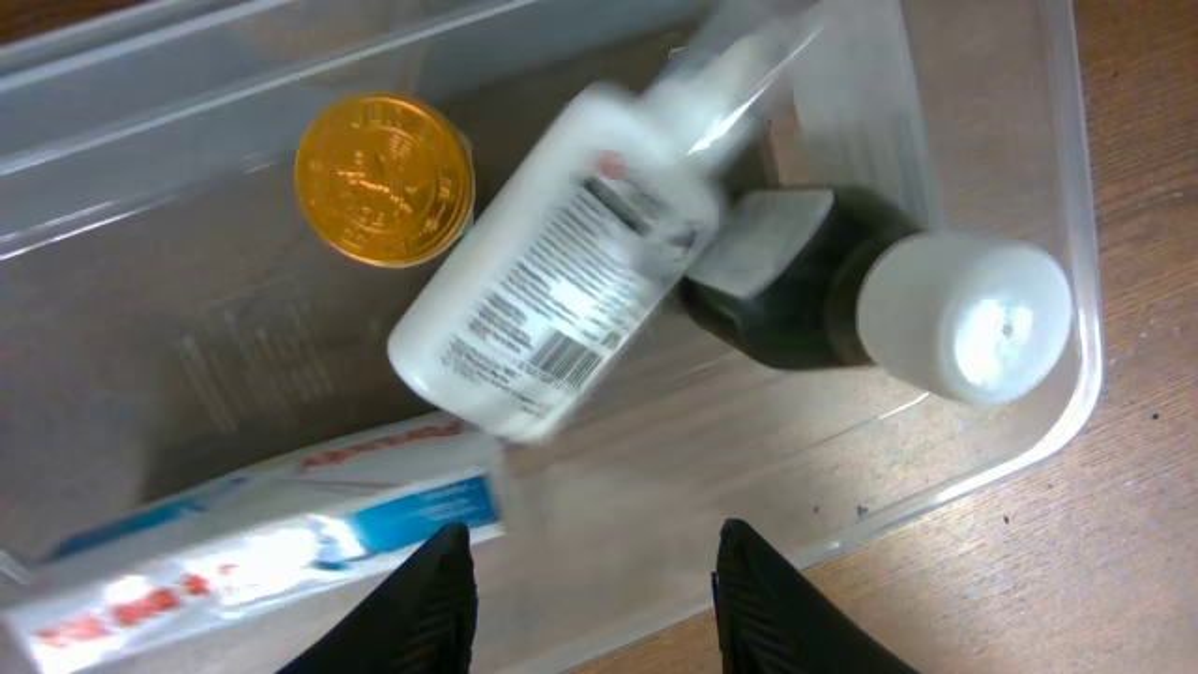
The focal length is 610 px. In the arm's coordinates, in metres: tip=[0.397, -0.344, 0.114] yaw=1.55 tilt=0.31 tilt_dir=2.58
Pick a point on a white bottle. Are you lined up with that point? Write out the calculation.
White bottle: at (596, 225)
Spot straight below the gripper: (549, 401)
Error right in the picture ≈ 0.013 m
Error up in the picture ≈ 0.049 m
Picture right, in the arm's axes = (cos(yaw), sin(yaw)) = (cos(1.55), sin(1.55)) = (0.021, 1.000)
Picture up, in the arm's axes = (-sin(yaw), cos(yaw)) = (-1.000, 0.021)
Move = error right × picture right + error up × picture up = 0.013 × (0.021, 1.000) + 0.049 × (-1.000, 0.021) = (-0.049, 0.014) m
New position = tip + move = (0.397, -0.344) + (-0.049, 0.014) = (0.348, -0.330) m
Distance to move = √((-0.049)² + 0.014²) = 0.051 m
Lined up (within 0.02 m)? 0.051 ≥ 0.02, so no
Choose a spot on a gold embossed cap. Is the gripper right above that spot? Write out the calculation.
Gold embossed cap: at (384, 175)
Spot straight below the gripper: (549, 401)
Error right in the picture ≈ -0.039 m
Error up in the picture ≈ 0.061 m
Picture right, in the arm's axes = (cos(yaw), sin(yaw)) = (cos(1.55), sin(1.55)) = (0.021, 1.000)
Picture up, in the arm's axes = (-sin(yaw), cos(yaw)) = (-1.000, 0.021)
Move = error right × picture right + error up × picture up = -0.039 × (0.021, 1.000) + 0.061 × (-1.000, 0.021) = (-0.062, -0.038) m
New position = tip + move = (0.397, -0.344) + (-0.062, -0.038) = (0.335, -0.382) m
Distance to move = √((-0.062)² + (-0.038)²) = 0.073 m
Lined up (within 0.02 m)? 0.073 ≥ 0.02, so no
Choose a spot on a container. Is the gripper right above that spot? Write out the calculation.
Container: at (193, 326)
Spot straight below the gripper: (549, 401)
Error right in the picture ≈ -0.108 m
Error up in the picture ≈ 0.018 m
Picture right, in the arm's axes = (cos(yaw), sin(yaw)) = (cos(1.55), sin(1.55)) = (0.021, 1.000)
Picture up, in the arm's axes = (-sin(yaw), cos(yaw)) = (-1.000, 0.021)
Move = error right × picture right + error up × picture up = -0.108 × (0.021, 1.000) + 0.018 × (-1.000, 0.021) = (-0.020, -0.108) m
New position = tip + move = (0.397, -0.344) + (-0.020, -0.108) = (0.377, -0.452) m
Distance to move = √((-0.020)² + (-0.108)²) = 0.110 m
Lined up (within 0.02 m)? 0.110 ≥ 0.02, so no
